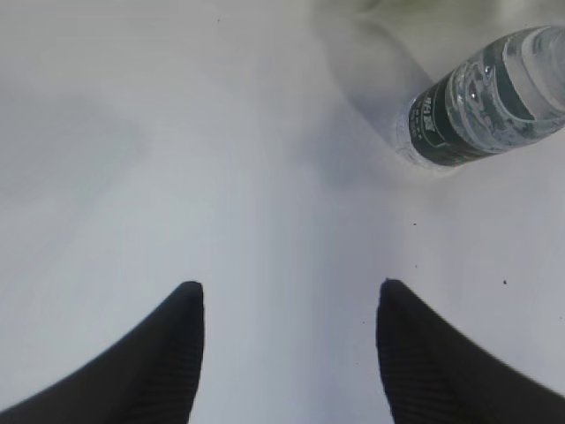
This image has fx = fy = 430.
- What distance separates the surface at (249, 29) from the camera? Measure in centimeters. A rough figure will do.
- It's 33cm away.
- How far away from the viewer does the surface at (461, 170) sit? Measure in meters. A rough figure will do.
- Roughly 0.34m from the viewpoint.
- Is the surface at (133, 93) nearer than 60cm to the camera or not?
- Yep
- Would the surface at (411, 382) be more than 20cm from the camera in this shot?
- Nope
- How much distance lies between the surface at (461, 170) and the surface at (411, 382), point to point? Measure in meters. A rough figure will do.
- 0.28m or so.
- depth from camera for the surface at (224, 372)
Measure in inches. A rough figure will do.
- 12in.
